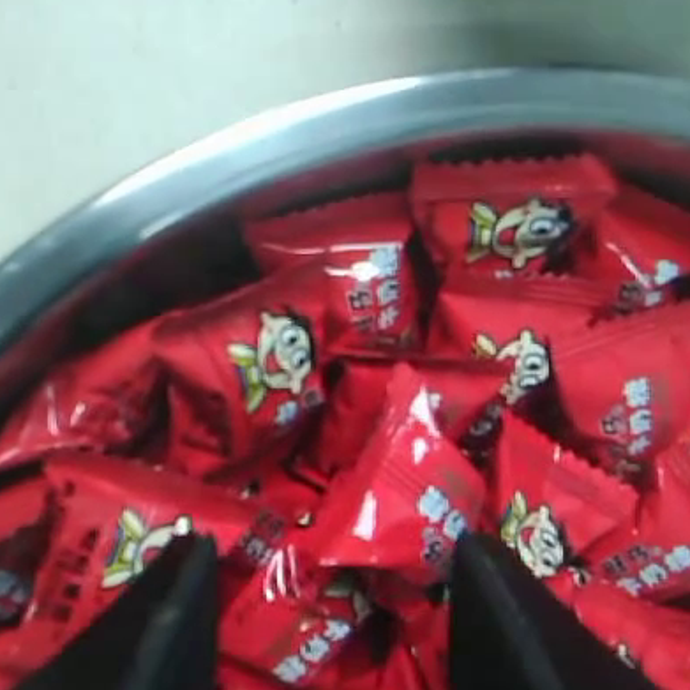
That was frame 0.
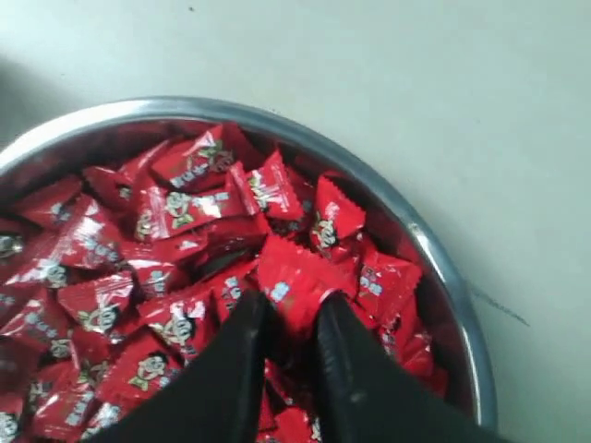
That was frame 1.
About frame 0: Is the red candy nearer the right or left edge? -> Right
